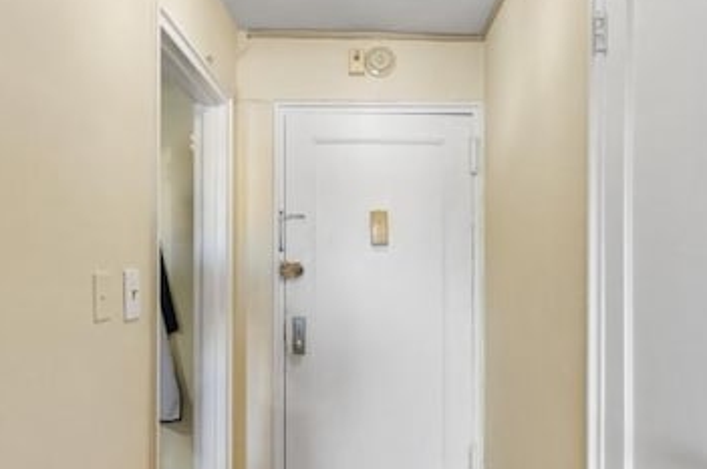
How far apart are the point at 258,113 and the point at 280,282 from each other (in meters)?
0.77

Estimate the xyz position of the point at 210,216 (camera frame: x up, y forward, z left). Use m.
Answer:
(0.07, 2.44, 0.59)

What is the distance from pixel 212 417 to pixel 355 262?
0.91m

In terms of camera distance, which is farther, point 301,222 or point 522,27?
point 301,222

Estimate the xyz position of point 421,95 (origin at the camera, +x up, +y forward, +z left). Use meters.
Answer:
(0.62, 2.64, -0.31)

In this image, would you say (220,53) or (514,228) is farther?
(220,53)

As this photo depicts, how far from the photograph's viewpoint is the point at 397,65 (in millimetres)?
2664

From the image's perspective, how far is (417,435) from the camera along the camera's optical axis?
2512 millimetres

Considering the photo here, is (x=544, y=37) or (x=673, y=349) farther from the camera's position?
(x=544, y=37)

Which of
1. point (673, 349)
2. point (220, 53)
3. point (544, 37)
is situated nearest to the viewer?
point (673, 349)

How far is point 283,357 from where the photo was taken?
100 inches

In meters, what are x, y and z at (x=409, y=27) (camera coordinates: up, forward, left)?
(0.90, 2.59, -0.25)

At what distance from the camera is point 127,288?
1449 mm

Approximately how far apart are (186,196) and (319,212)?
0.59m

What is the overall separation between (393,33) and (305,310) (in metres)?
1.31

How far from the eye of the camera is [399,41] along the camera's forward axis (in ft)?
8.78

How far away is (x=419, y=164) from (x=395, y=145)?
14cm

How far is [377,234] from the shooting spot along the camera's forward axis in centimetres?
257

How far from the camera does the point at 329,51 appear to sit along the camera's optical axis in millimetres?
2675

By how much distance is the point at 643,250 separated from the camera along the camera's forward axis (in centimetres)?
110

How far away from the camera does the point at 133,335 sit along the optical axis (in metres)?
1.48

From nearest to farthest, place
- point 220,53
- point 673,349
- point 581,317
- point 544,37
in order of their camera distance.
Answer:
1. point 673,349
2. point 581,317
3. point 544,37
4. point 220,53

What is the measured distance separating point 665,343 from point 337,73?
1.99 m
